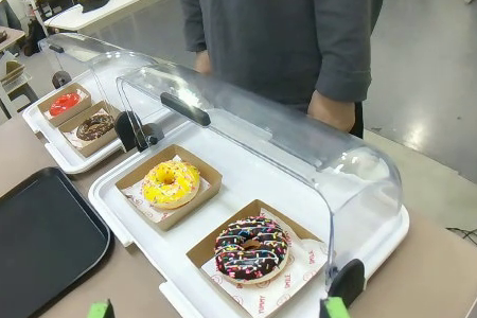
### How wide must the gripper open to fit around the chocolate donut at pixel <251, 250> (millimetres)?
88

